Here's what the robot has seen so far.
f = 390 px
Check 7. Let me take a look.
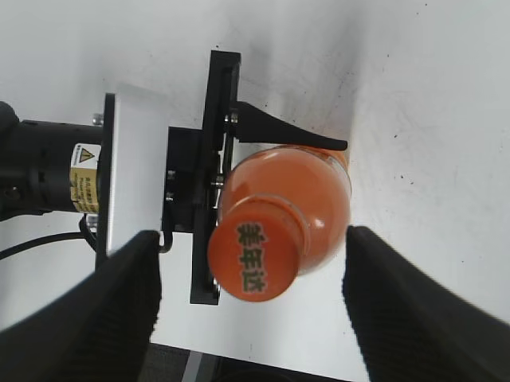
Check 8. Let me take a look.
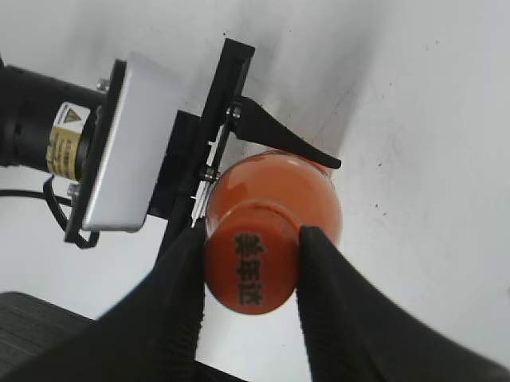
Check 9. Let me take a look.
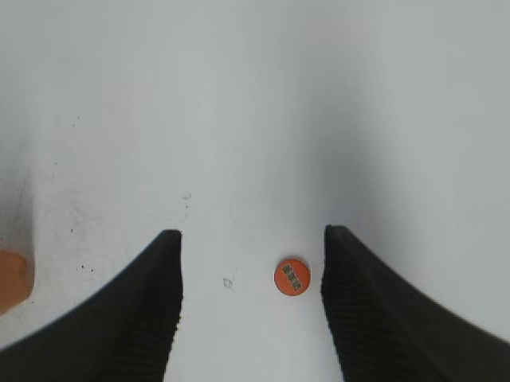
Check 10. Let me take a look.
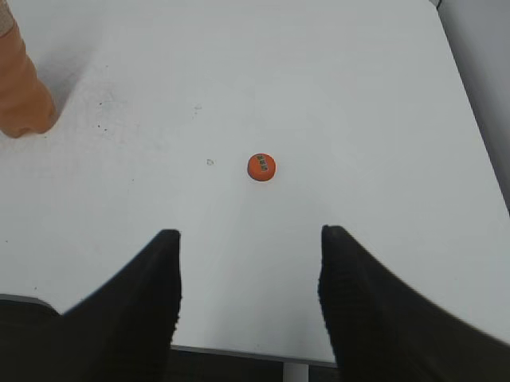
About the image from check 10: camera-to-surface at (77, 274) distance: 33.3 cm.
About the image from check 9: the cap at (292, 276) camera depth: 31.3 cm.
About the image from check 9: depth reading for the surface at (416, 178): 32.5 cm.
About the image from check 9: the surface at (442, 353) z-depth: 6.1 cm.
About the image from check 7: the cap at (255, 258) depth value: 11.7 cm.
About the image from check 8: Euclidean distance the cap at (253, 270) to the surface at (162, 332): 4.4 cm.
